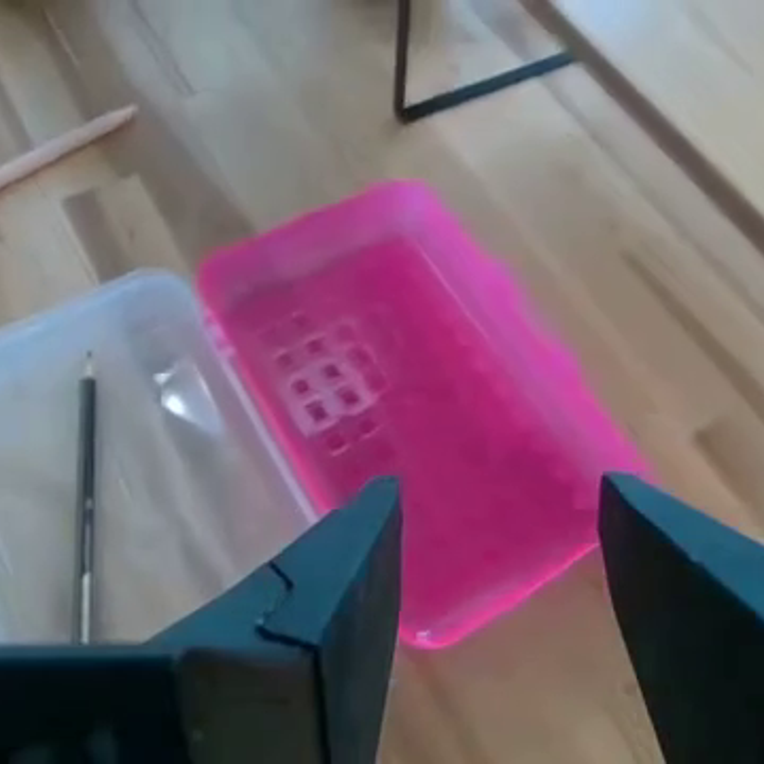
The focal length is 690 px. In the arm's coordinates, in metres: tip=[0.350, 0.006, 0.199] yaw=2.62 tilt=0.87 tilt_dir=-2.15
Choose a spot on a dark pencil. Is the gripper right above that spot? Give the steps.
Dark pencil: pixel (85, 383)
Going straight down, the gripper lands at: (432, 666)
Error right in the picture ≈ -0.173 m
Error up in the picture ≈ 0.126 m
Picture right, in the arm's axes = (cos(yaw), sin(yaw)) = (cos(2.62), sin(2.62)) = (-0.867, 0.498)
Picture up, in the arm's axes = (-sin(yaw), cos(yaw)) = (-0.498, -0.867)
Move = error right × picture right + error up × picture up = -0.173 × (-0.867, 0.498) + 0.126 × (-0.498, -0.867) = (0.087, -0.195) m
New position = tip + move = (0.350, 0.006) + (0.087, -0.195) = (0.437, -0.189) m
Distance to move = √(0.087² + (-0.195)²) = 0.214 m
Lined up (within 0.02 m)? 0.214 ≥ 0.02, so no
